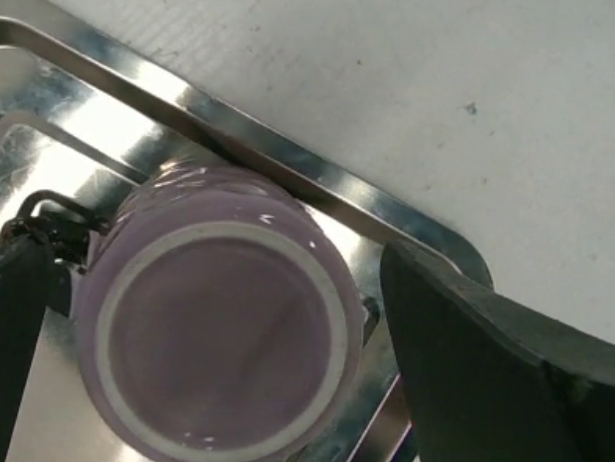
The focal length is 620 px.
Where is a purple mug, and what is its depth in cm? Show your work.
Pixel: (216, 306)
Edges: (111, 427), (315, 222)
Span in pixels = √((315 - 111)² + (427 - 222)²) = 289 px
Actual span ≈ 7.8 cm
Distance from the camera = focal length · actual span / span in pixels = 620 · 7.8 / 289 = 16.7 cm
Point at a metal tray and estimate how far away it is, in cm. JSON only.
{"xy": [8, 102], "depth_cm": 24.1}
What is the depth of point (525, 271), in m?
0.27
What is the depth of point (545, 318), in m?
0.09
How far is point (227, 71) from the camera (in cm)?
24.8
